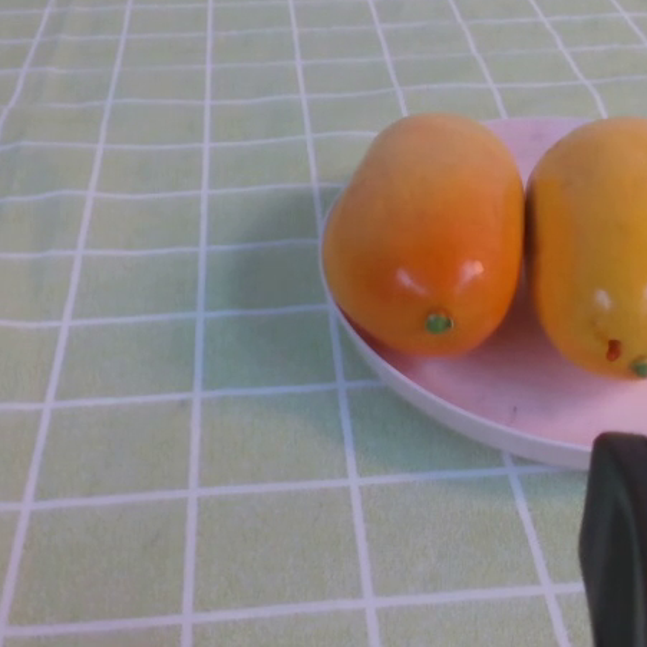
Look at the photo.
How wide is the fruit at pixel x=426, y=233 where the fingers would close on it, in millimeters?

It measures about 65 mm.

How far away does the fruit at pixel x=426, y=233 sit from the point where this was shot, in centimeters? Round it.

26 cm from the camera.

